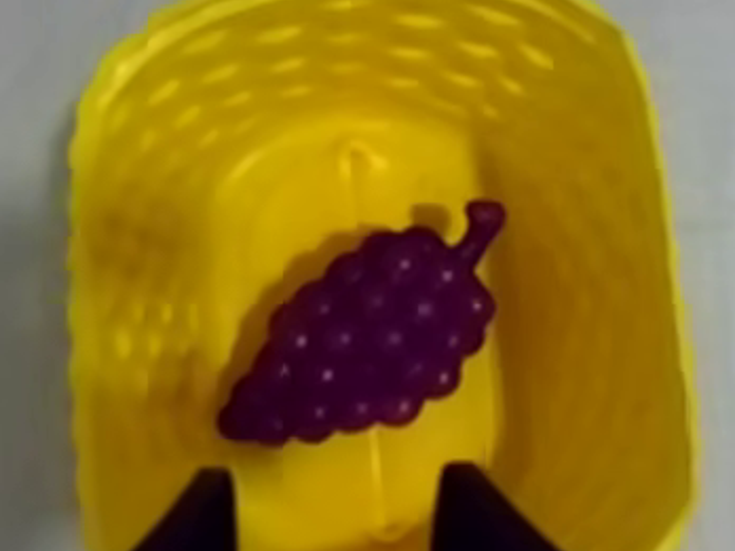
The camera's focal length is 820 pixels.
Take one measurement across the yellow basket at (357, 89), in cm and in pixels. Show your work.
True span ≈ 19.2 cm
Edge pixels: (72, 334), (679, 306)
Span in pixels = √((679 - 72)² + (334 - 306)²) = 608 px
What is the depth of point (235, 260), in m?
0.362
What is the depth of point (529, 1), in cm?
26.4
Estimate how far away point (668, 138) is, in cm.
35.9
